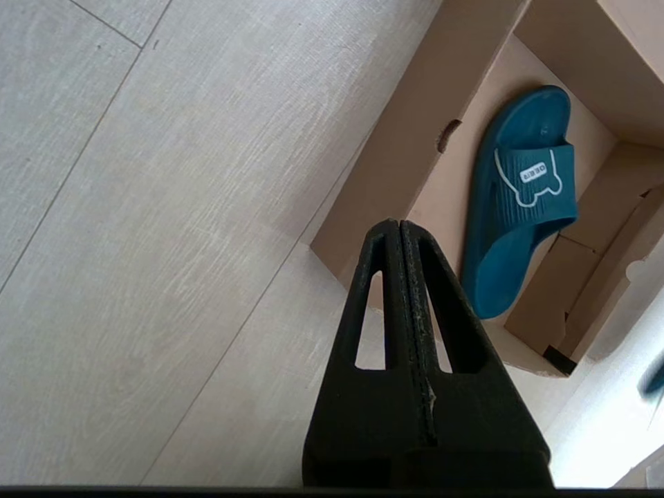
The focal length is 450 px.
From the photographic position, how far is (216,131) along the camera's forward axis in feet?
1.237

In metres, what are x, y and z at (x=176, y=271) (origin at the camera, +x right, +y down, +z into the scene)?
(-0.136, 0.020, 0.403)

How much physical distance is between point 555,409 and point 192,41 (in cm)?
73.2

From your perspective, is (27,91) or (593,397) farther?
(593,397)

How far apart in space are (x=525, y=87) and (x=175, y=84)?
363mm

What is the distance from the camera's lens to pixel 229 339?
44.6 centimetres

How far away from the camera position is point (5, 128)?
1.065ft

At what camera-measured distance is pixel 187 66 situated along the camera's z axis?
0.353m

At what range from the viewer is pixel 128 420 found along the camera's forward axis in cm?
43.1

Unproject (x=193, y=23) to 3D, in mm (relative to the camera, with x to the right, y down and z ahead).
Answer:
(-103, -169, 344)

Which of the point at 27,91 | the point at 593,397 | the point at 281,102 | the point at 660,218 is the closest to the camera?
the point at 27,91

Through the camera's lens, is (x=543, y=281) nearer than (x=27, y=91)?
No

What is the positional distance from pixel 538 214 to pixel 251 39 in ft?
1.097

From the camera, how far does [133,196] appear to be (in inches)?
14.55

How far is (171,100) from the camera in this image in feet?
1.171

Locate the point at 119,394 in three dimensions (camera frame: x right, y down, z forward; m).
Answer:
(-0.194, 0.133, 0.420)

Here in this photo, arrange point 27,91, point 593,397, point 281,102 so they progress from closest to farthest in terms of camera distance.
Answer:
point 27,91 → point 281,102 → point 593,397

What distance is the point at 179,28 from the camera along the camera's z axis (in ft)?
1.121

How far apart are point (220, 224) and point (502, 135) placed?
0.988ft

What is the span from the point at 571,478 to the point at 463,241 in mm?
607

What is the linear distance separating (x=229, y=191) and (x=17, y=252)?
16.4 cm

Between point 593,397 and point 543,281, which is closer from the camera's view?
point 543,281

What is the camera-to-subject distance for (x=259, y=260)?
0.430m
